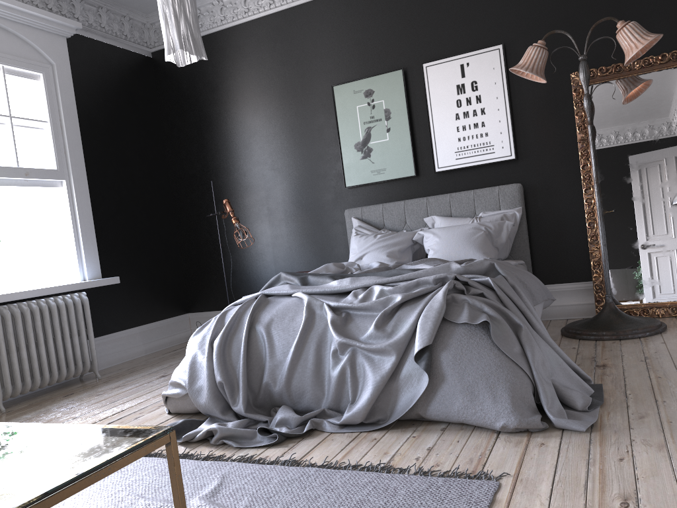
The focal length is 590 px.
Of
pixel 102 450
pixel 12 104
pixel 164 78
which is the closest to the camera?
pixel 102 450

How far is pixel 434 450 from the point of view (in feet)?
8.73

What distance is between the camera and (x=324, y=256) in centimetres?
640

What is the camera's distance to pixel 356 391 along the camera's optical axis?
3.16 meters

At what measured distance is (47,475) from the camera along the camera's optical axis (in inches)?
52.4

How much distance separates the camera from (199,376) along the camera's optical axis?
356cm

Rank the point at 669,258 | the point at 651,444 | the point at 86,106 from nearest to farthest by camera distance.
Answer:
1. the point at 651,444
2. the point at 669,258
3. the point at 86,106

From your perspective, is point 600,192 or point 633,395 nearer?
point 633,395

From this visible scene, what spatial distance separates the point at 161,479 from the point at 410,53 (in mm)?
4624

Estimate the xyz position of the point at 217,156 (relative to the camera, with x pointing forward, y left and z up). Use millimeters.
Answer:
(6852, 1418, 1277)

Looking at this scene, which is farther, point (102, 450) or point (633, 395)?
point (633, 395)

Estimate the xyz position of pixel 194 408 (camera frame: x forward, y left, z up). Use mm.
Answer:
(3678, 902, -895)

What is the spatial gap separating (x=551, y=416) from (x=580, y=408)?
289mm

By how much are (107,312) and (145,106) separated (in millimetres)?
2511

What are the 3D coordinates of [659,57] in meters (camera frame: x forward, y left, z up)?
(4.89, -2.68, 1.73)

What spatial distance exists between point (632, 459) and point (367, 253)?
3.32 metres

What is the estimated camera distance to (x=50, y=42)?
5612mm

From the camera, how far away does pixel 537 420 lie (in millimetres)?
2707

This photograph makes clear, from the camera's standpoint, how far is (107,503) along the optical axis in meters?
2.54

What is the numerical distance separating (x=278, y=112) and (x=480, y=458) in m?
4.86

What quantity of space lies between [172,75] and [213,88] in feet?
2.07

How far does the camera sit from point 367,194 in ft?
20.1

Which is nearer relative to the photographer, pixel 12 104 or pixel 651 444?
pixel 651 444
